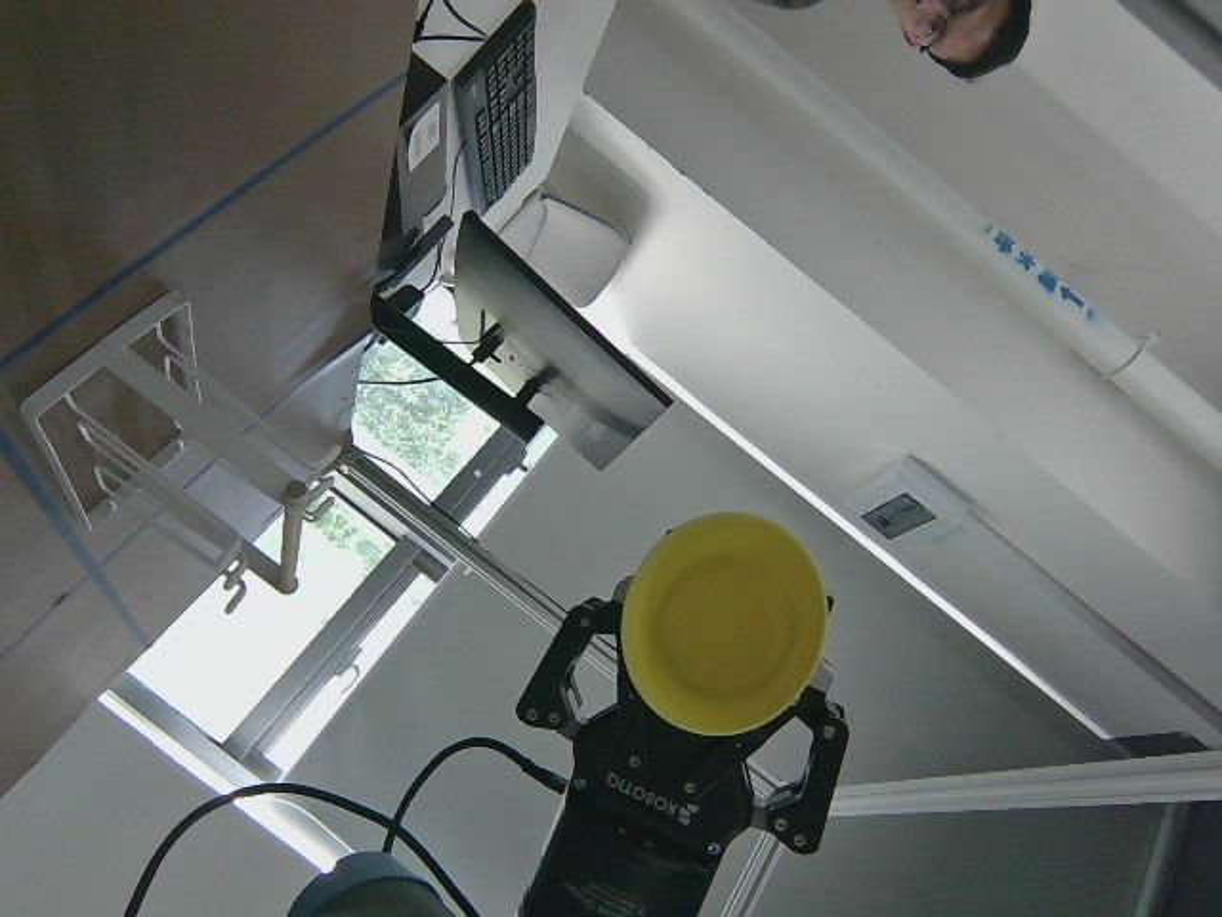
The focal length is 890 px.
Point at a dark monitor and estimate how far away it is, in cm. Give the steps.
Location: (554, 358)
Endpoints: (454, 267), (635, 434)
Apparent size = sqrt((635 - 454)**2 + (434 - 267)**2) = 246 px
Real size ~ 31.1 cm
Distance from the camera = focal length * real size / apparent size = 890 * 31.1 / 246 = 112.5 cm
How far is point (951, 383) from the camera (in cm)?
230.3
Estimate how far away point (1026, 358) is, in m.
2.37
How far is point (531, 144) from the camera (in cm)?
145.7
